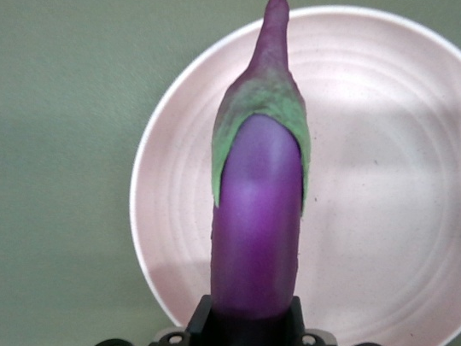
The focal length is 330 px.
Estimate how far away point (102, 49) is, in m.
0.174
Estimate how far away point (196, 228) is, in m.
0.189
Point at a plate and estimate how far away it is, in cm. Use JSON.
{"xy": [413, 218], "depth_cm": 18.4}
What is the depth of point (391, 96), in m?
0.170
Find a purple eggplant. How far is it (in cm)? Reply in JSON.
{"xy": [261, 137], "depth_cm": 10.3}
